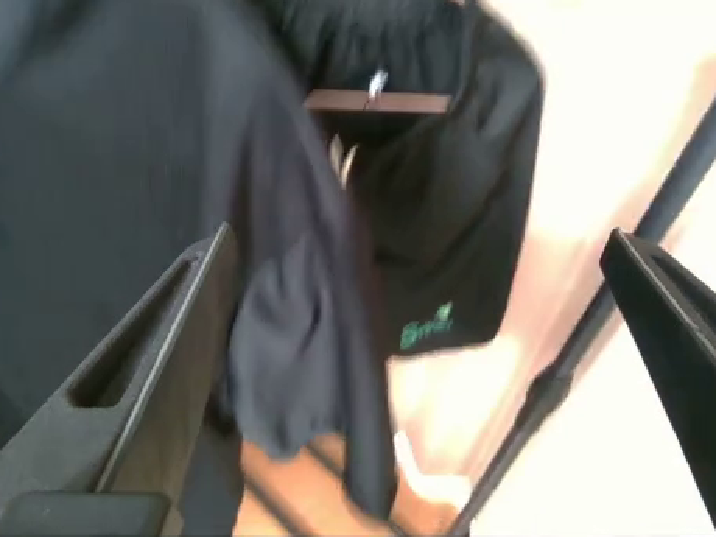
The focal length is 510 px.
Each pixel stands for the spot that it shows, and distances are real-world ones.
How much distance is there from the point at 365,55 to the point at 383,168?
113 millimetres

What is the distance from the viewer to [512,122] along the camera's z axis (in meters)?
0.493

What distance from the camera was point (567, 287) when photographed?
2.087 feet

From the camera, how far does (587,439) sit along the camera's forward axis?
74.2 cm

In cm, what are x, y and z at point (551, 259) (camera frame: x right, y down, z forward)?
(24.9, -1.2, 62.9)

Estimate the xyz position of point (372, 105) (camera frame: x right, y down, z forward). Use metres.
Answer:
(0.015, -0.163, 0.500)

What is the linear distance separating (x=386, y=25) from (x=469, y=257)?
281 mm

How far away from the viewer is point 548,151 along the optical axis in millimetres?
538

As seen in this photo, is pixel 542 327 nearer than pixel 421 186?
No

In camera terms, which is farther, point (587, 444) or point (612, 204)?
point (587, 444)

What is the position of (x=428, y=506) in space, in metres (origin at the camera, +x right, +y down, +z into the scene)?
(0.167, 0.562, 1.159)

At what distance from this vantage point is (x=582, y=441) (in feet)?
2.452

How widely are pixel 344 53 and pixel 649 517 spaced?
80.9 cm

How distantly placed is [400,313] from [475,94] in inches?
12.23

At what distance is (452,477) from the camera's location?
1.185m

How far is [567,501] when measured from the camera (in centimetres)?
88.7

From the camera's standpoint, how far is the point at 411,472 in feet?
3.925

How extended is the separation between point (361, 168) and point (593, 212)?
27.5 cm

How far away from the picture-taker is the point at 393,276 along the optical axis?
0.606 m

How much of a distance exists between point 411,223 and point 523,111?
161 mm

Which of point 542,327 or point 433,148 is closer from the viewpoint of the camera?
point 433,148
